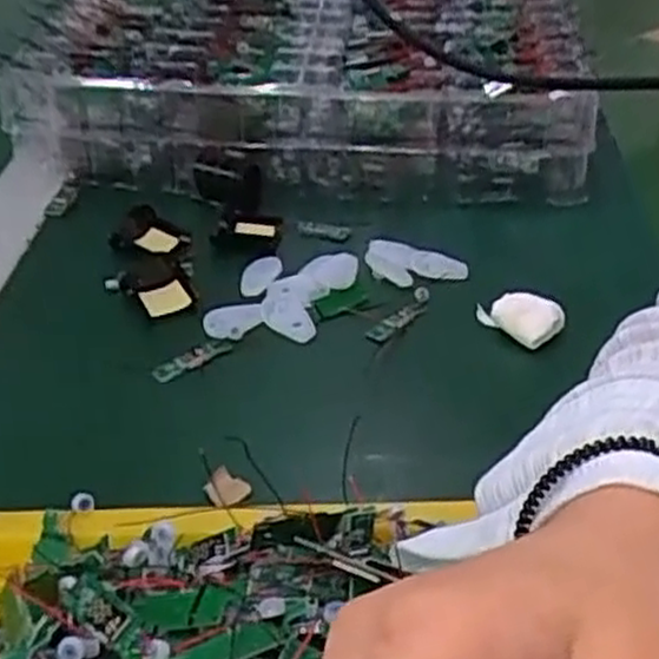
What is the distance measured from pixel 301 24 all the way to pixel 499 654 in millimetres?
652

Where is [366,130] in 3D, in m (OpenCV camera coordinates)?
(0.025, -0.136, 0.609)

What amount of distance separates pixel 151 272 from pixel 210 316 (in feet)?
0.196

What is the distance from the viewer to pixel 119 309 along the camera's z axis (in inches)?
20.08

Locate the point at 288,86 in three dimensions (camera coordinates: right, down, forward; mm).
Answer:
(-27, -163, 602)

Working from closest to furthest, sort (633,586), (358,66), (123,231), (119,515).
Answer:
(633,586) < (119,515) < (123,231) < (358,66)

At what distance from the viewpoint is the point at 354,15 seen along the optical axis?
2.451ft

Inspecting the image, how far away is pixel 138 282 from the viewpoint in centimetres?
52.9

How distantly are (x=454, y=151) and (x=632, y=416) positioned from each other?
1.211 ft

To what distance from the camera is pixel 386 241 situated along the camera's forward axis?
1.802 ft

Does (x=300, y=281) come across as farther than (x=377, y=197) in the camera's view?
No

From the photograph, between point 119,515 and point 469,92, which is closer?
point 119,515

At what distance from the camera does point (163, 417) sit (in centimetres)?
45.2

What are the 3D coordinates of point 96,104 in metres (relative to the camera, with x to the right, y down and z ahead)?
(-0.153, -0.148, 0.599)

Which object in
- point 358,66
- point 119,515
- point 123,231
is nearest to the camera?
point 119,515

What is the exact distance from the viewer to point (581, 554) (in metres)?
0.181

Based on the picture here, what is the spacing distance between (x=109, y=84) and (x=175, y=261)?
136 millimetres

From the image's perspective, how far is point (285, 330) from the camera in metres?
0.496

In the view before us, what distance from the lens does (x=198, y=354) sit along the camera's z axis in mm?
476

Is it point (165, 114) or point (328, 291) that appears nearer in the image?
point (328, 291)

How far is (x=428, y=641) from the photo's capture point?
152mm

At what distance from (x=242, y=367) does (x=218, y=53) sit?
0.292m

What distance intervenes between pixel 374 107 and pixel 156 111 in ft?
0.477
